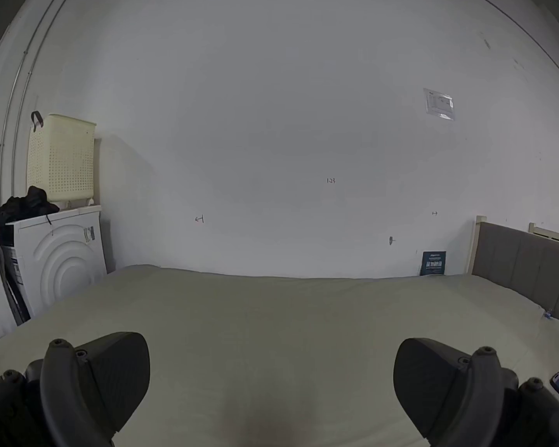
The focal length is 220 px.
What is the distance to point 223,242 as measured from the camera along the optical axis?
1065mm

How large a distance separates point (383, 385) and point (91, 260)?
133.7 centimetres

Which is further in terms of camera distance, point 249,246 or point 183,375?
point 249,246

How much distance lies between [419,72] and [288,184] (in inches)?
40.63

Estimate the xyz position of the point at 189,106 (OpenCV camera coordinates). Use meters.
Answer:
(-0.454, -0.608, 0.969)

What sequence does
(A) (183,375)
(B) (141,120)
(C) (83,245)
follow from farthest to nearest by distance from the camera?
(B) (141,120)
(C) (83,245)
(A) (183,375)

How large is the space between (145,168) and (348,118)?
3.523 feet

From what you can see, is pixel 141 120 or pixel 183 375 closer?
pixel 183 375

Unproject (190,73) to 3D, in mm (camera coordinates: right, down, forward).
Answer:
(-468, -808, 940)

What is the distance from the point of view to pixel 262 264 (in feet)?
3.514

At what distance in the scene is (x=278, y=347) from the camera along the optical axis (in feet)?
1.671

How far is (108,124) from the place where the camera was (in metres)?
0.987

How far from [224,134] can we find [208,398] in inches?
40.54

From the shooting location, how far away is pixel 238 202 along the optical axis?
3.402ft

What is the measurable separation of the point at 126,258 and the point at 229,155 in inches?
34.16

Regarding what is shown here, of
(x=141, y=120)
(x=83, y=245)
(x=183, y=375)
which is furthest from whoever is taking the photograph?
(x=141, y=120)

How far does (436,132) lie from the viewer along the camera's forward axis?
952 mm

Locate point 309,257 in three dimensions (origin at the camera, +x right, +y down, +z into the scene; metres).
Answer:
(0.146, 0.165, 1.061)

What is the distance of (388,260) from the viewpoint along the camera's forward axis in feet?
3.468

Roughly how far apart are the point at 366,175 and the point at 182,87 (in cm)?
104.9

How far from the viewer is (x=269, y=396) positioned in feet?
1.134

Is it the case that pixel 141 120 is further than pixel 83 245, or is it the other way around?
pixel 141 120

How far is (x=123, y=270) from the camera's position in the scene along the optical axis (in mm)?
972
